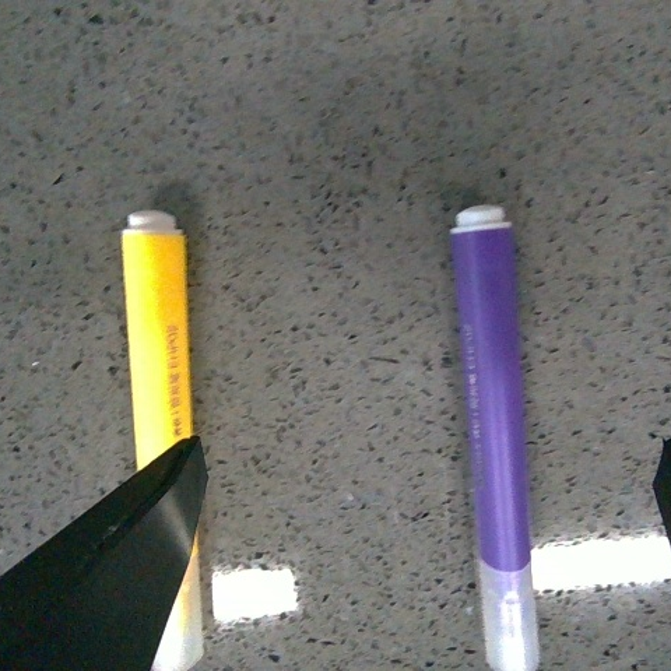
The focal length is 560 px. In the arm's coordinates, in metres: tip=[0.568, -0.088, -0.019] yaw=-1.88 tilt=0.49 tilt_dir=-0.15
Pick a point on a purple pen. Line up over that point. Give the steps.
Purple pen: pixel (491, 418)
Going straight down, the gripper lands at: (418, 413)
Offset right in the picture ≈ 0.019 m
Offset up in the picture ≈ 0.001 m
Picture right, in the arm's axes = (cos(yaw), sin(yaw)) = (cos(-1.88), sin(-1.88)) = (-0.304, -0.953)
Picture up, in the arm's axes = (-sin(yaw), cos(yaw)) = (0.953, -0.304)
Move = offset right × picture right + offset up × picture up = 0.019 × (-0.304, -0.953) + 0.001 × (0.953, -0.304) = (-0.005, -0.018) m
Goal = tip + move = (0.568, -0.088) + (-0.005, -0.018) = (0.563, -0.106) m
Distance to move = √((-0.005)² + (-0.018)²) = 0.019 m
Already lined up (within 0.02 m)? 0.019 < 0.02, so yes
